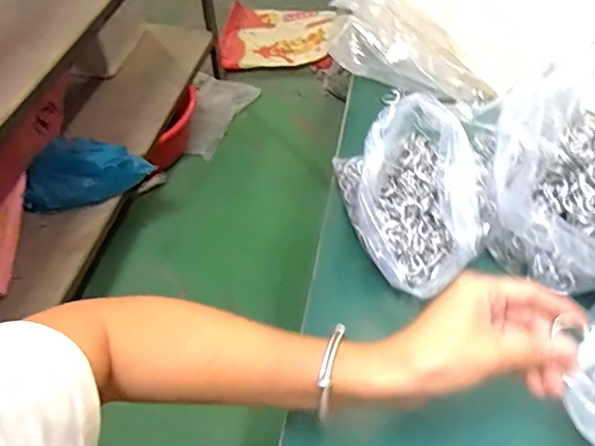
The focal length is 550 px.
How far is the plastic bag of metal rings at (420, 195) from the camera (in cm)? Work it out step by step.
Endpoints: (380, 111), (460, 272)
Actual size ≈ 16.4 cm
Size in pixels = √((460 − 380)² + (272 − 111)²) = 180 px
Distance = focal length × actual size / size in pixels = 550 × 16.4 / 180 = 50.1 cm
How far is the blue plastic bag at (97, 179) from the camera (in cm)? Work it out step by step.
Endpoints: (26, 169), (156, 169)
Actual size ≈ 28.9 cm
Size in pixels = 156 − 26 = 130 px
Distance = focal length × actual size / size in pixels = 550 × 28.9 / 130 = 122.3 cm
